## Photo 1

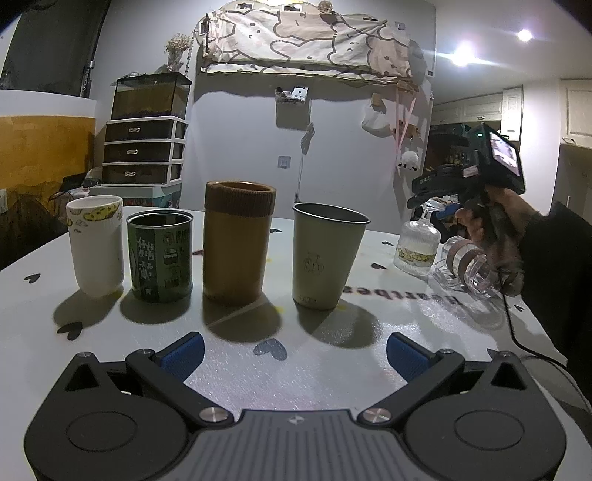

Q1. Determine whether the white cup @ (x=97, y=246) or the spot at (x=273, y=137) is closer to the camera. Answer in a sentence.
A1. The white cup @ (x=97, y=246) is closest.

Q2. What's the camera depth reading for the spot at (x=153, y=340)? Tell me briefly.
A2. Roughly 20.9 centimetres.

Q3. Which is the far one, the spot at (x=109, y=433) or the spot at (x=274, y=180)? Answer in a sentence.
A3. The spot at (x=274, y=180) is further.

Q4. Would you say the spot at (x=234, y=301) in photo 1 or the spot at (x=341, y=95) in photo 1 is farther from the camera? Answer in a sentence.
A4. The spot at (x=341, y=95) in photo 1 is further away.

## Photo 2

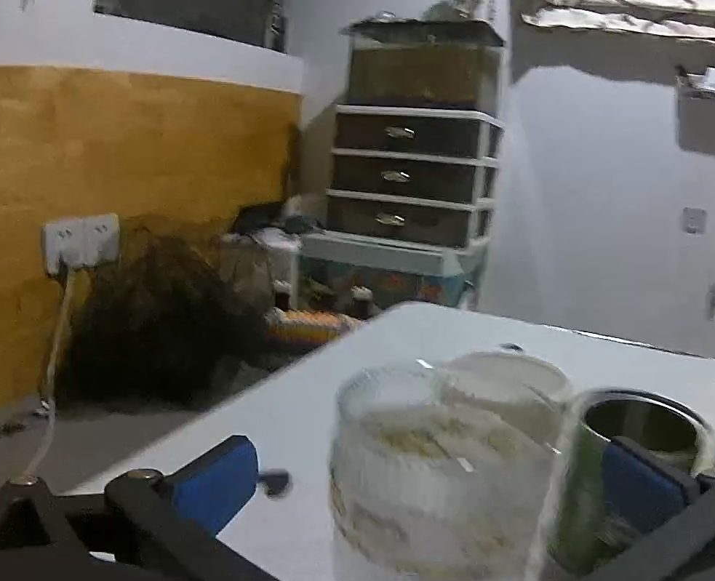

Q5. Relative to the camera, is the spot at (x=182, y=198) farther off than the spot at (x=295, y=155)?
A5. No

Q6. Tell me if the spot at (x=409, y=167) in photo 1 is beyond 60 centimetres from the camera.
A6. Yes

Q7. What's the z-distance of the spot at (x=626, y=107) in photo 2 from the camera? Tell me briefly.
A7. Maybe 104.0 centimetres.

